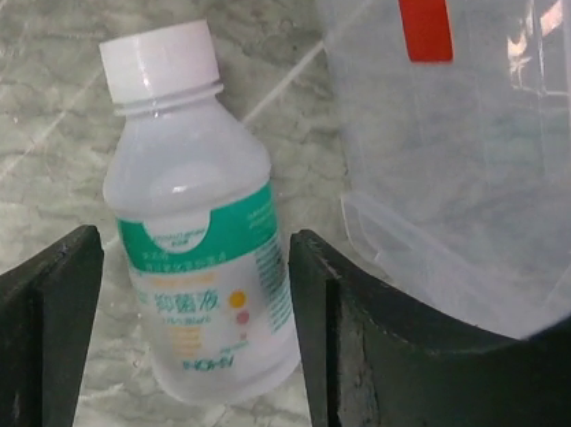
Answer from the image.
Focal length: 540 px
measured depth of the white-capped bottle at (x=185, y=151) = 0.132 m
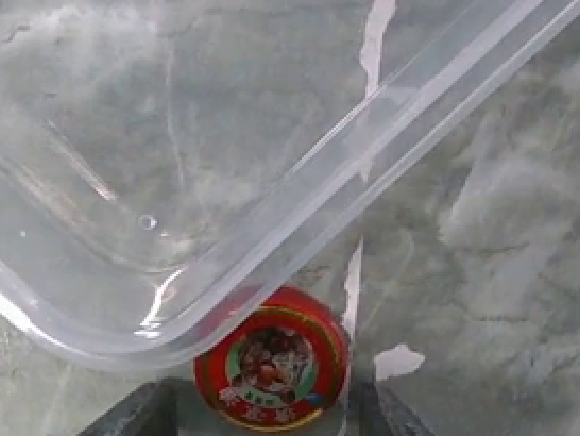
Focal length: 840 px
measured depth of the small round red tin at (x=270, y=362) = 0.145 m
